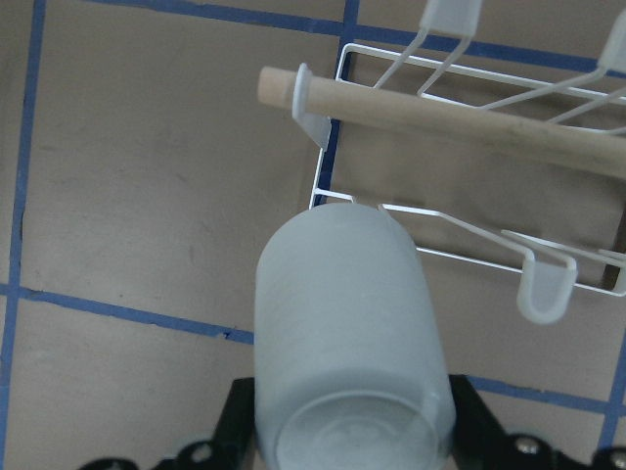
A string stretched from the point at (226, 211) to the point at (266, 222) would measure 0.032 m.
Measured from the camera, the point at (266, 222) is 0.345 m away.
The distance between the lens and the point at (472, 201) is 0.328 m.
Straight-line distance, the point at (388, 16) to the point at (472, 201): 0.144 m.
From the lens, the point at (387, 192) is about 0.333 m away.
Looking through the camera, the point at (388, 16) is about 0.321 m away.
